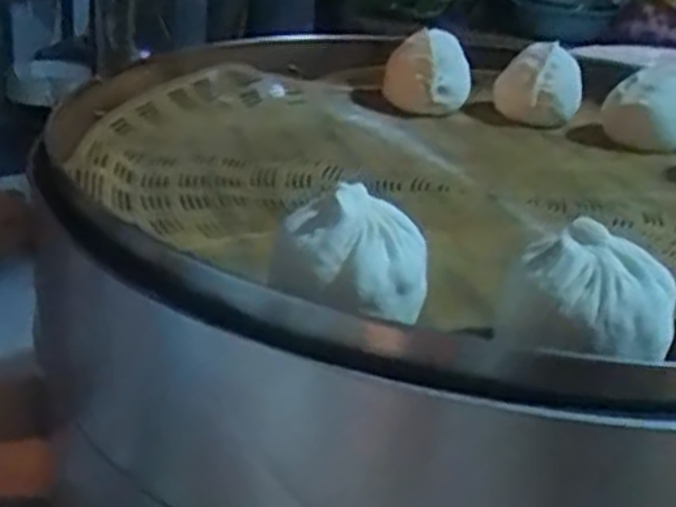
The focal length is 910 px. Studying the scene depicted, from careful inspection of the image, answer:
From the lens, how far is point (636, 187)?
572 millimetres

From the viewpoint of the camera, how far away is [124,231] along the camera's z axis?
361 millimetres

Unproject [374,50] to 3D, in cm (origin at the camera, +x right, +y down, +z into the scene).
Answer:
(2.8, -15.9, 71.2)

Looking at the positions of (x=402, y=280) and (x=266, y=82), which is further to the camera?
(x=266, y=82)

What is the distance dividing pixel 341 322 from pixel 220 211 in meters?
0.183

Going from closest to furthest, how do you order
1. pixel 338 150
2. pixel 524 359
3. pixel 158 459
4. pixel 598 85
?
pixel 524 359 < pixel 158 459 < pixel 338 150 < pixel 598 85

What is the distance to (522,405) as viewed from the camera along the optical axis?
29.1 cm

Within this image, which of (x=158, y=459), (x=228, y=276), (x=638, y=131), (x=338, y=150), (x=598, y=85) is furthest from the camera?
(x=598, y=85)

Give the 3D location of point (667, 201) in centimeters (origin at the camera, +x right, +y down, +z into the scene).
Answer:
(19.8, -3.1, 55.4)

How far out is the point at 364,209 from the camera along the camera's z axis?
13.45 inches

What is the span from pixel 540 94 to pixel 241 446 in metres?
0.415

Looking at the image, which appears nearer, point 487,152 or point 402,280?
point 402,280

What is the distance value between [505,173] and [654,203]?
9.1cm

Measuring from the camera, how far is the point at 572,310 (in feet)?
1.048

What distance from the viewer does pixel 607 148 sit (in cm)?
63.0

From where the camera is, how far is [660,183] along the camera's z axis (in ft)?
1.893

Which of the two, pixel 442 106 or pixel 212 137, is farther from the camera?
pixel 442 106

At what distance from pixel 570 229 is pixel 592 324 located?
0.126 feet

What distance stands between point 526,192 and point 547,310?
0.233 meters

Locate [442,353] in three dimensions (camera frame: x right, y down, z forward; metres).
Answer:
(0.034, 0.033, 0.300)

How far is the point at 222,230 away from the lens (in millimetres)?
454

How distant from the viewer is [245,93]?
652 mm

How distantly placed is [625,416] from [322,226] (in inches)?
4.80
